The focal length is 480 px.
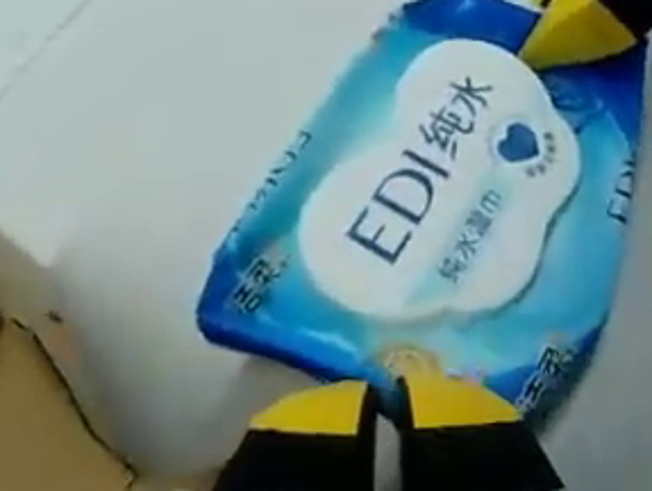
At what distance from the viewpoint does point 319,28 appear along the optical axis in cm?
23.5

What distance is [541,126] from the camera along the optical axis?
149 millimetres

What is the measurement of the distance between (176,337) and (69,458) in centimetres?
9.1

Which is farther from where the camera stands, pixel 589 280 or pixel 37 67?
pixel 37 67

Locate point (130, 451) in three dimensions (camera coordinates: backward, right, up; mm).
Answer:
(-176, -82, -88)

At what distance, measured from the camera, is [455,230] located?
0.470ft

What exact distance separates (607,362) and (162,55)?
0.884 feet

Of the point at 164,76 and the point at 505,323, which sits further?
the point at 164,76

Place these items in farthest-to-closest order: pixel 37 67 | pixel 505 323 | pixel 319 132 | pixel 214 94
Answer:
pixel 37 67, pixel 214 94, pixel 319 132, pixel 505 323

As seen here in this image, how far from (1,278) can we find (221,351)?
0.309 feet

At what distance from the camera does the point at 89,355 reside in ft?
0.64

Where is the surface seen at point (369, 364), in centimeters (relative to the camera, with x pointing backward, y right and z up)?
(-13.5, 1.2, -3.4)

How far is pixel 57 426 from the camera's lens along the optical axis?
11.3cm

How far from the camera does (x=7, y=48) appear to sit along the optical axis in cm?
30.0

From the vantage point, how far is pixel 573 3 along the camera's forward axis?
0.13 metres

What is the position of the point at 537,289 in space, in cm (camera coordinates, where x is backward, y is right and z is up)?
(-13.6, 6.4, -1.5)

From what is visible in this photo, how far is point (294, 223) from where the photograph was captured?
15.3 centimetres

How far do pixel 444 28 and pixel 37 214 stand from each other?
0.738 ft

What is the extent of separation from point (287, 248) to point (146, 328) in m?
0.09

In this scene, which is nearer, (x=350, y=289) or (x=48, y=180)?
(x=350, y=289)

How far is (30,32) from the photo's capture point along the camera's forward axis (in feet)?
0.98

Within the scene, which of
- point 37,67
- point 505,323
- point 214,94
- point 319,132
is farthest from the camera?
point 37,67

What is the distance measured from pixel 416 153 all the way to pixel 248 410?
113mm
